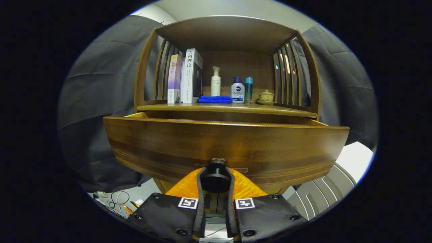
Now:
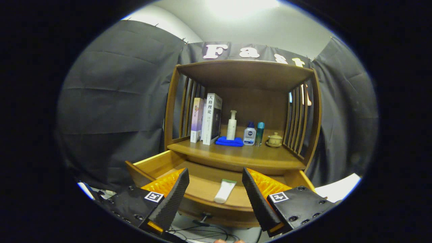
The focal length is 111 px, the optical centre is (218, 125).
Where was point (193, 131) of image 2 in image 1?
[170, 90]
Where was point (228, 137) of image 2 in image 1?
[213, 95]
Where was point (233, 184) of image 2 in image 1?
hidden
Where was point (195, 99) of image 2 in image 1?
[173, 56]
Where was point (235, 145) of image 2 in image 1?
[223, 101]
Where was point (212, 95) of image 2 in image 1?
[192, 50]
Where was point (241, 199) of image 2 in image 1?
hidden
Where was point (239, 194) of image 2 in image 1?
hidden
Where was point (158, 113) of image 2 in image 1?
[133, 90]
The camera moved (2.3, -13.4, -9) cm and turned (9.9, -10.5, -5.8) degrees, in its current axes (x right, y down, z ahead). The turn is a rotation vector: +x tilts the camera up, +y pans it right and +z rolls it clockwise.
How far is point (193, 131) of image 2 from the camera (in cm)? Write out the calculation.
Same point in image 1: (170, 90)
Lens distortion: too large to triangulate
Depth ≈ 53.0 cm
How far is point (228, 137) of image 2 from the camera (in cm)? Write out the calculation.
Same point in image 1: (213, 95)
Lens distortion: too large to triangulate
Depth ≈ 60.5 cm
